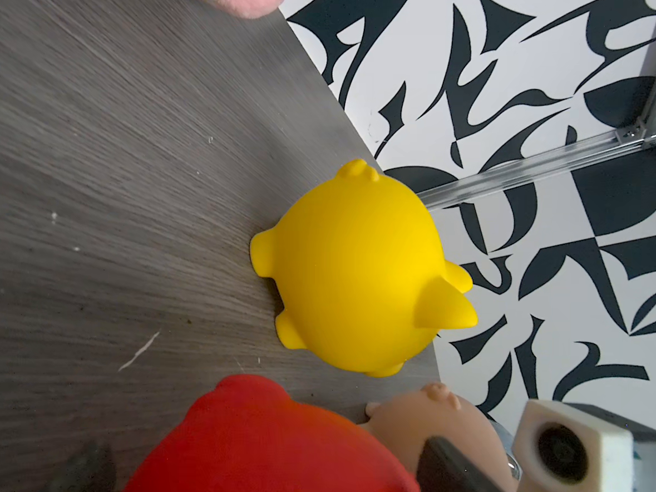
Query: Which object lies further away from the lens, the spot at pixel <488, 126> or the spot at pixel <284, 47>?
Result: The more distant is the spot at pixel <488, 126>.
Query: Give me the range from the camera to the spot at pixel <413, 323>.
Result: That's 20.7 cm.
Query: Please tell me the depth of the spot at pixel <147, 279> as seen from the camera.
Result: Estimated at 14.6 cm.
